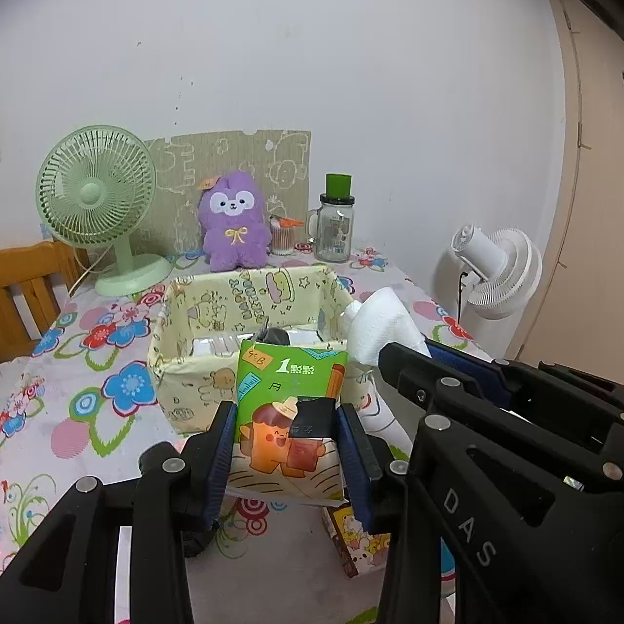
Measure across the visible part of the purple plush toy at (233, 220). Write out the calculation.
Actual size ≈ 12.4 cm
Edges: (202, 226), (263, 216)
Size in pixels = √((263 − 202)² + (226 − 216)²) = 62 px
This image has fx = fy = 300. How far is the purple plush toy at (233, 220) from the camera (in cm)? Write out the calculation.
Depth = focal length × actual size / size in pixels = 300 × 12.4 / 62 = 60.0 cm
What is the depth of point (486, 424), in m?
0.063
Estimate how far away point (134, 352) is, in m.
0.378
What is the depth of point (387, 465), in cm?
7.2
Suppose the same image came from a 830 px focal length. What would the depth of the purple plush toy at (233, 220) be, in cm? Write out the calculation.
Depth = focal length × actual size / size in pixels = 830 × 12.4 / 62 = 166.0 cm
